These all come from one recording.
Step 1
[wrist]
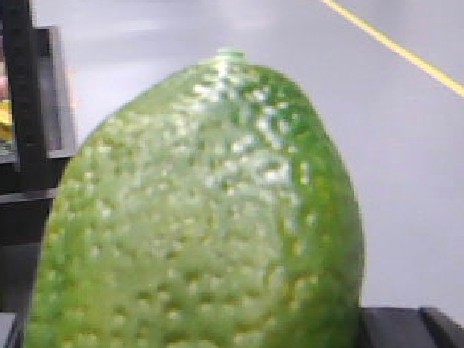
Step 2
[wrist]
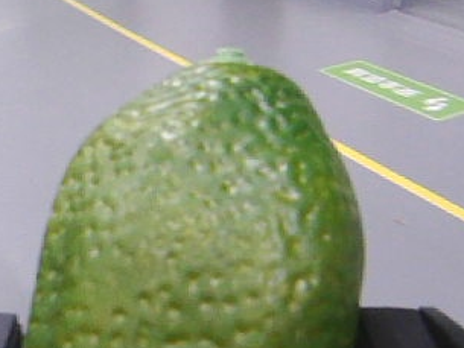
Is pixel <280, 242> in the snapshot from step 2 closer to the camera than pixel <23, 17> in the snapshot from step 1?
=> yes
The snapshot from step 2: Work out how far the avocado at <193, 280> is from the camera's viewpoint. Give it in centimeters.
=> 9.9 cm
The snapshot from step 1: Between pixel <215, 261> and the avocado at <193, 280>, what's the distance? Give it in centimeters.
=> 0.4 cm
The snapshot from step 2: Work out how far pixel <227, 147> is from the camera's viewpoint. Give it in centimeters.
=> 10.9 cm
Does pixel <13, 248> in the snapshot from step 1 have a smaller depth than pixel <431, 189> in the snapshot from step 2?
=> yes
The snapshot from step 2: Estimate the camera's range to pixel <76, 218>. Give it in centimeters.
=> 11.0 cm
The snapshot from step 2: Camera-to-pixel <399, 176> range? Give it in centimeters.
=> 273.6 cm
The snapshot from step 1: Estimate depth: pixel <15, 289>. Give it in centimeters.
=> 94.6 cm
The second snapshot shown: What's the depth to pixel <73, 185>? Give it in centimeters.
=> 11.5 cm
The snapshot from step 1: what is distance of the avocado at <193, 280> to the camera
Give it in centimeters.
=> 10.1 cm
